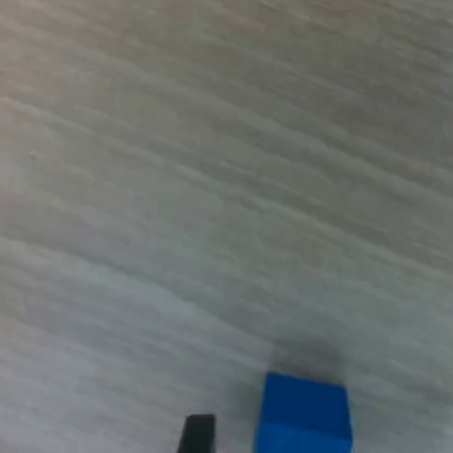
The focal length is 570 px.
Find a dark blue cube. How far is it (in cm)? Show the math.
Location: (305, 415)
Opposite edges: (261, 412), (348, 412)
Apparent size = 348 − 261 = 87 px
Actual size ≈ 2.5 cm
Distance = focal length × actual size ÷ apparent size = 570 × 2.5 ÷ 87 = 16.4 cm
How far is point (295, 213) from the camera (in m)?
0.164
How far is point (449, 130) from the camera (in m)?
0.154
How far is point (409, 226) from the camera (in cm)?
16.2
